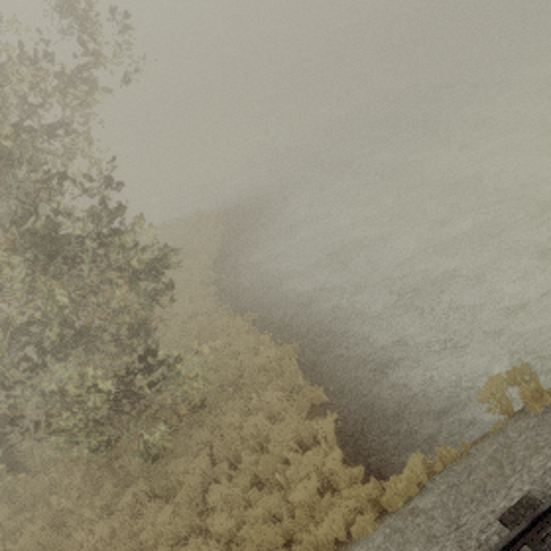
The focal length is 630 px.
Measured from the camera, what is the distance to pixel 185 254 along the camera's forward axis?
2650 cm

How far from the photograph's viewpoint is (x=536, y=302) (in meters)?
13.4

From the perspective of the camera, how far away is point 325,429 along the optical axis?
1210 cm

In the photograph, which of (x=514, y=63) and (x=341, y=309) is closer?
(x=341, y=309)

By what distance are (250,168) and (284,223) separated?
14.0 m

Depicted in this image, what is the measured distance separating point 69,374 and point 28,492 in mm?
2982

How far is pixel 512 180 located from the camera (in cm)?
2024

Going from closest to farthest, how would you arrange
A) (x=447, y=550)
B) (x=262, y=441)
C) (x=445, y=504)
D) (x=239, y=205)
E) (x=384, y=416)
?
(x=447, y=550)
(x=445, y=504)
(x=384, y=416)
(x=262, y=441)
(x=239, y=205)

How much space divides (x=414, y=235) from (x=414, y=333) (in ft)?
19.3

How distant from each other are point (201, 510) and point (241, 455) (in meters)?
1.26

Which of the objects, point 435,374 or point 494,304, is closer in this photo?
point 435,374

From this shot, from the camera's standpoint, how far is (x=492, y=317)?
13576 mm

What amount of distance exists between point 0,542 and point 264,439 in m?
5.28

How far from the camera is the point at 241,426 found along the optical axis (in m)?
13.8

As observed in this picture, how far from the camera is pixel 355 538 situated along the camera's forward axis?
373 inches

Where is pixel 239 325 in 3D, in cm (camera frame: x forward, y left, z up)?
(1833, 86, -135)

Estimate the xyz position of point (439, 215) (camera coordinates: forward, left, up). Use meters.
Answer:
(20.13, -5.50, 2.00)

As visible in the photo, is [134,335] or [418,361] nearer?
[418,361]

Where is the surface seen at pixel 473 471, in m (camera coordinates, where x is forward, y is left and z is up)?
(9.15, -2.96, -2.87)

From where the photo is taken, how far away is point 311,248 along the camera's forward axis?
22225mm

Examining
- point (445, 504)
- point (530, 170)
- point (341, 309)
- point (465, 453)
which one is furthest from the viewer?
point (530, 170)
